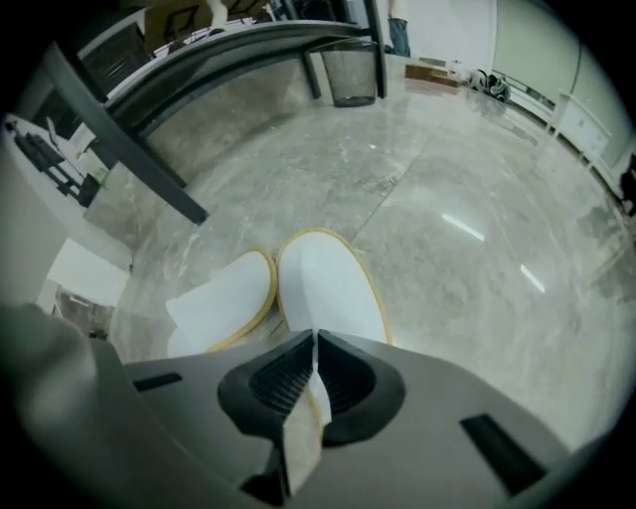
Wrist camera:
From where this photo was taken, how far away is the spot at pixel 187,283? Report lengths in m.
approximately 0.227 metres
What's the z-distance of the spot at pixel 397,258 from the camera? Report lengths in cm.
approximately 15.8 centimetres
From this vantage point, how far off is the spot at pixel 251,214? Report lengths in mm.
approximately 256 millimetres
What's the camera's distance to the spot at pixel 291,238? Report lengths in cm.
approximately 19.8 centimetres
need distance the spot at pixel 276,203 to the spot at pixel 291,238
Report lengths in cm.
approximately 9.5 centimetres
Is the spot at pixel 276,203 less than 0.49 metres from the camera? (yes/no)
yes
